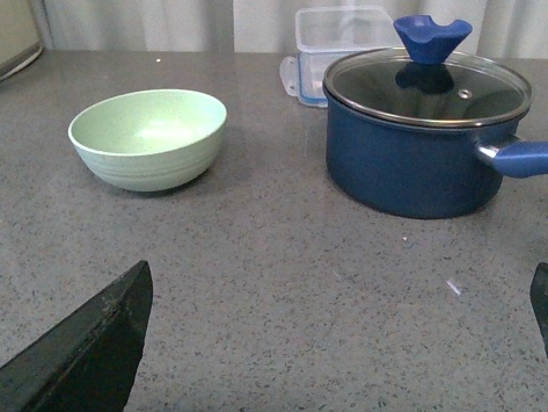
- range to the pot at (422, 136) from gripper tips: 24.7 cm
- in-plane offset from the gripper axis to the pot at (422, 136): right by 8.2 cm / down by 7.4 cm
